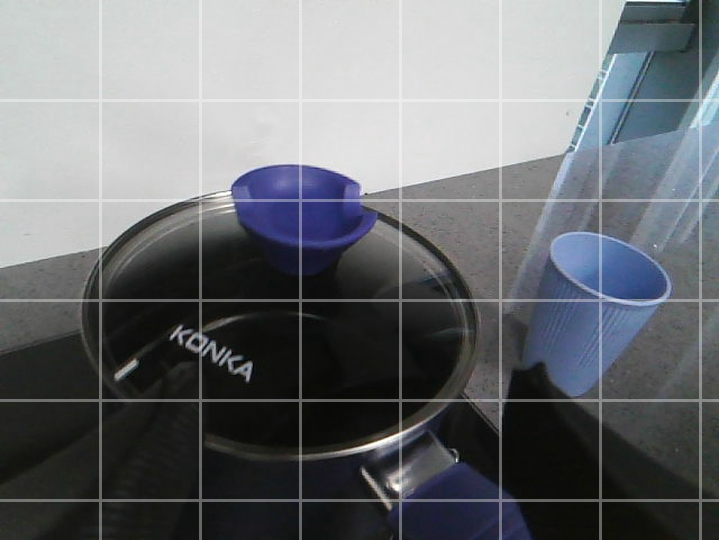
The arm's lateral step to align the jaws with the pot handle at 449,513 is 30 mm to the right.
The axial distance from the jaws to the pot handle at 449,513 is 42 mm.
